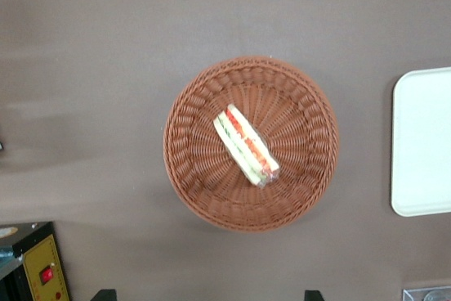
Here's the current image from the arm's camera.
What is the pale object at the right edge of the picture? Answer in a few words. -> a white tray
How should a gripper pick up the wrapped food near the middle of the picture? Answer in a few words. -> gently, without squashing it
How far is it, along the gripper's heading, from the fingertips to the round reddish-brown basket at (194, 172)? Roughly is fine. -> Looking down the gripper's axis, the fingertips are behind the round reddish-brown basket at (194, 172) by 43 cm.
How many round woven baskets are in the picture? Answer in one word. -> One
